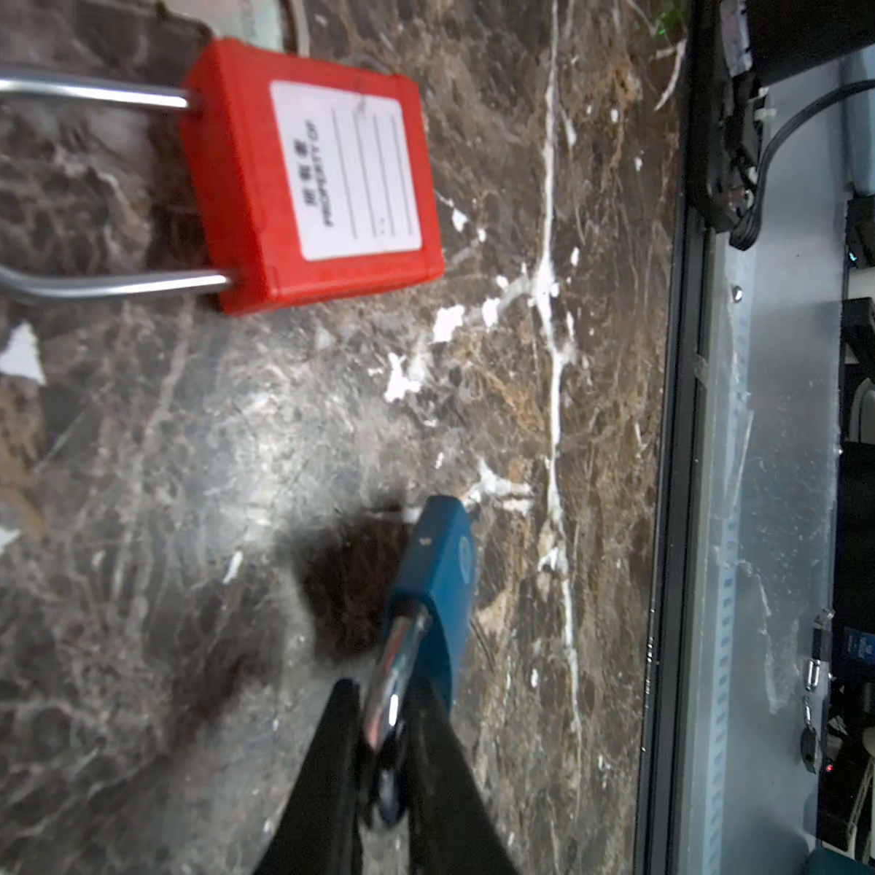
Am I supposed to move up or down in my camera frame to point at the padlock seen at (305,147)?
=> Up
Question for the scene: gripper goes 2 inches ahead in its facing direction — is the padlock seen at (305,147) still beyond it?
=> No
Relative to the gripper, is the padlock seen at (305,147) on the left?
=> Yes
